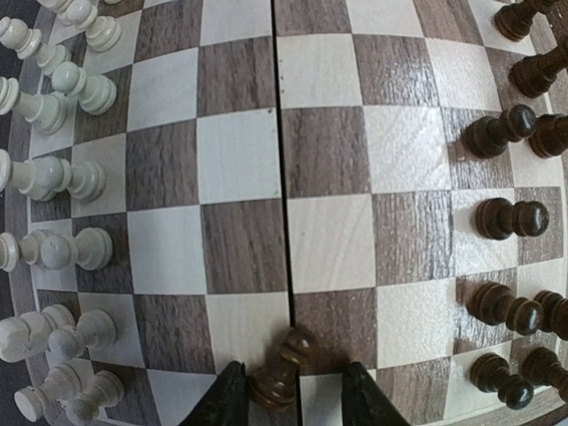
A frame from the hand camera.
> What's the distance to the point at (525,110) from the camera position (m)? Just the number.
0.067
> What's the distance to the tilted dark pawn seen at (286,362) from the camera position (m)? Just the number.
0.089
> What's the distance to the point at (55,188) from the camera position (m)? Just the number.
0.077
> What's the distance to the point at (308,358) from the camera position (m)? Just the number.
0.091
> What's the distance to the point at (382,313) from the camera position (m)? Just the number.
0.094
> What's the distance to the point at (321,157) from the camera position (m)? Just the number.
0.095
